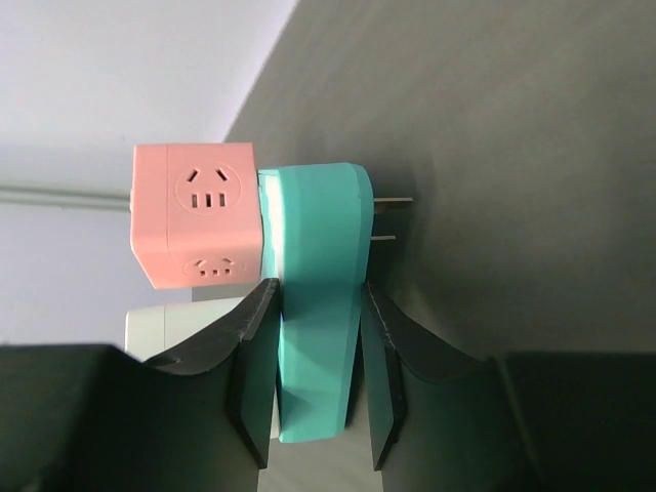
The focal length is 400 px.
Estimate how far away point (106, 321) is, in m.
0.62
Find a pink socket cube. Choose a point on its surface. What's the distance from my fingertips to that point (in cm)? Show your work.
Where the fingertips would meet: at (321, 294), depth ≈ 14.9 cm
Pink socket cube: at (195, 200), depth ≈ 16.8 cm
Forward = object depth - fingertip depth = 16.8 - 14.9 = 1.9 cm
Right of the fingertips ≈ -5.3 cm
Down from the fingertips ≈ -3.7 cm
Distance = √(forward² + right² + down²) = √(1.9² + (-5.3)² + (-3.7)²) = 6.7 cm
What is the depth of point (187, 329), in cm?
17.2
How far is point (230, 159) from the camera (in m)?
0.17
